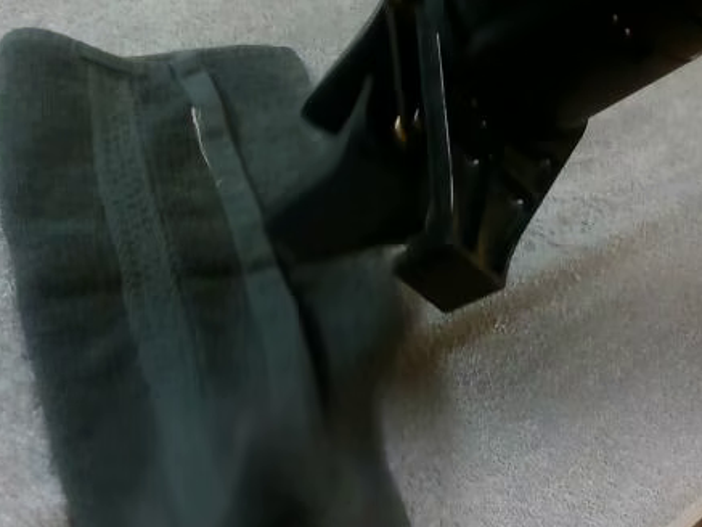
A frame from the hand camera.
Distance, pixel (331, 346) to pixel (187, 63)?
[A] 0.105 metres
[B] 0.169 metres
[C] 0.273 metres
B
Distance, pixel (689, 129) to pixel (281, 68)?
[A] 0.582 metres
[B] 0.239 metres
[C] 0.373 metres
B
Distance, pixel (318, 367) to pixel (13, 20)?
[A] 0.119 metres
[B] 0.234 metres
B
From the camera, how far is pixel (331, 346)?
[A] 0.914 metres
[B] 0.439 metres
B
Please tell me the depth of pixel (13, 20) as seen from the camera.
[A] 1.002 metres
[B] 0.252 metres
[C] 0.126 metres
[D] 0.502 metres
D
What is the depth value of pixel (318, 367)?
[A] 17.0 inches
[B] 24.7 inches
A
